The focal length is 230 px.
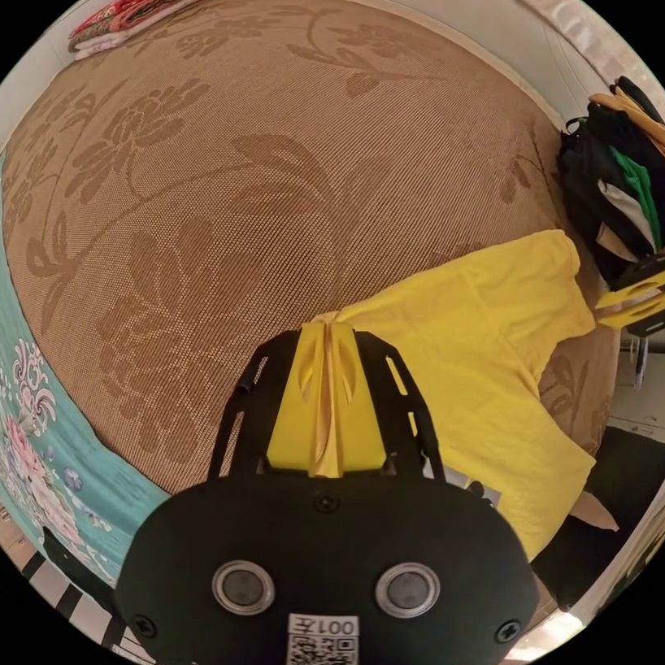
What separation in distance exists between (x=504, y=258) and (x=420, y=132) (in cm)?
22.0

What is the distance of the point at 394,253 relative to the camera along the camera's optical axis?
24.5cm

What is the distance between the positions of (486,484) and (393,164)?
19.10 inches

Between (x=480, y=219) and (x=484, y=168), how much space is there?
0.356ft

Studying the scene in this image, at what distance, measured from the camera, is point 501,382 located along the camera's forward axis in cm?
26.1

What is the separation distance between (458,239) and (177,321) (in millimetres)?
350

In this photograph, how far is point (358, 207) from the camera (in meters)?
0.235

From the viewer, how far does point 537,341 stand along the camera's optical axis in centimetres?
27.5

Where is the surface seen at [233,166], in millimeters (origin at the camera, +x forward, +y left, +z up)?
(213, 119, 197)

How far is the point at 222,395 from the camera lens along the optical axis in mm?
225

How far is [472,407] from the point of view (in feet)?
0.842

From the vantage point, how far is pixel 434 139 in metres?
0.244

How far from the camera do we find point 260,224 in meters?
0.222

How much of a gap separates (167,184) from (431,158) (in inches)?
13.81

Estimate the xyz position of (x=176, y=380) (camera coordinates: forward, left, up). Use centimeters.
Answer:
(21.7, 17.3, -5.5)

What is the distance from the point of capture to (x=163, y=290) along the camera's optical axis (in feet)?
0.693

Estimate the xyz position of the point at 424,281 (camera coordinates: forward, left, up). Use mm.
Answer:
(242, -105, 57)

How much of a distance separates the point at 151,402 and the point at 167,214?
0.221 m
